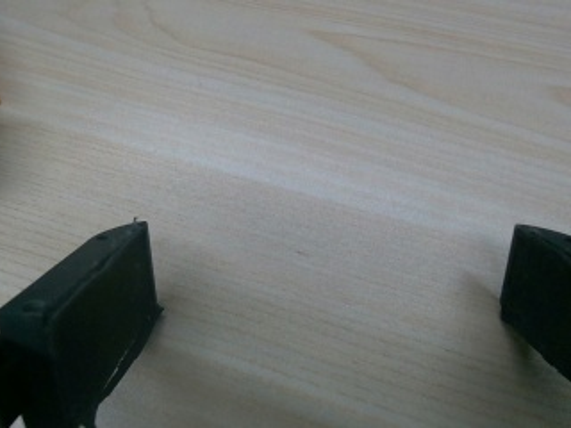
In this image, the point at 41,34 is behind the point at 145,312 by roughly 7 cm.
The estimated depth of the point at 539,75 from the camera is 14 cm.
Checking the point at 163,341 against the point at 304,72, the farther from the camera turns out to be the point at 304,72.
